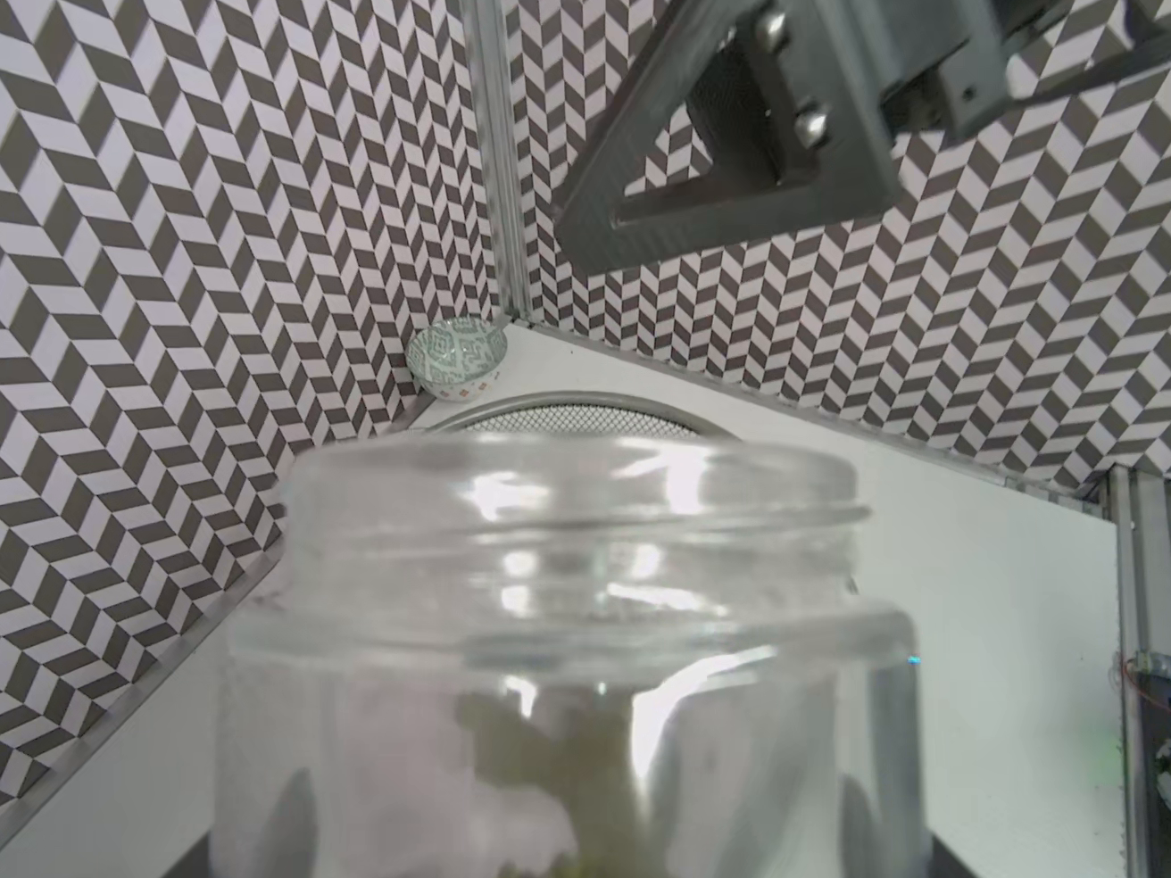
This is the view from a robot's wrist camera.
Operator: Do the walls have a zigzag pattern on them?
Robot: Yes, they do.
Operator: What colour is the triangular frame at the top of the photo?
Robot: The triangular frame is dark grey.
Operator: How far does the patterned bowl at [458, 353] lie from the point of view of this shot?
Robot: 25.3 in
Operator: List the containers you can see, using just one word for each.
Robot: Jar, bowl
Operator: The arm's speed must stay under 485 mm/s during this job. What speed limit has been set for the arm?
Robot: The arm's speed limit is 485 mm/s.
